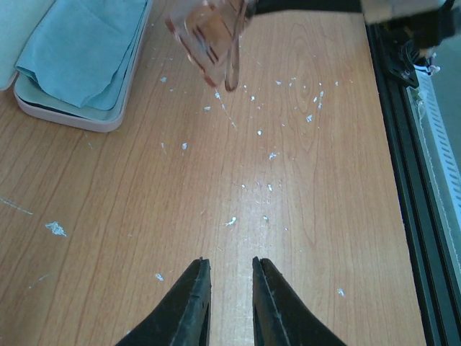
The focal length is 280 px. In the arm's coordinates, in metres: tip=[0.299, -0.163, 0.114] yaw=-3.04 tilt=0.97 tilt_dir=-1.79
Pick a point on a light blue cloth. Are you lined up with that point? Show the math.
Light blue cloth: at (79, 50)
Spot straight below the gripper: (164, 294)
Error right in the picture: about -0.087 m
Error up in the picture: about 0.172 m
Picture right, in the arm's axes = (cos(yaw), sin(yaw)) = (cos(-3.04), sin(-3.04)) = (-0.995, -0.101)
Picture up, in the arm's axes = (-sin(yaw), cos(yaw)) = (0.101, -0.995)
Move = error right * picture right + error up * picture up = -0.087 * (-0.995, -0.101) + 0.172 * (0.101, -0.995) = (0.104, -0.162) m
Goal = tip + move = (0.299, -0.163) + (0.104, -0.162) = (0.403, -0.325) m
Length of the move = sqrt(0.104^2 + (-0.162)^2) = 0.193 m
Lined up (within 0.02 m)? 0.193 >= 0.02, so no
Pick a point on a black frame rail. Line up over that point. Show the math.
Black frame rail: at (404, 144)
Spot straight below the gripper: (164, 294)
Error right in the picture: about 0.299 m
Error up in the picture: about 0.190 m
Picture right, in the arm's axes = (cos(yaw), sin(yaw)) = (cos(-3.04), sin(-3.04)) = (-0.995, -0.101)
Picture up, in the arm's axes = (-sin(yaw), cos(yaw)) = (0.101, -0.995)
Move = error right * picture right + error up * picture up = 0.299 * (-0.995, -0.101) + 0.190 * (0.101, -0.995) = (-0.278, -0.219) m
Goal = tip + move = (0.299, -0.163) + (-0.278, -0.219) = (0.021, -0.382) m
Length of the move = sqrt((-0.278)^2 + (-0.219)^2) = 0.354 m
Lined up before the move (within 0.02 m)? 0.354 >= 0.02, so no
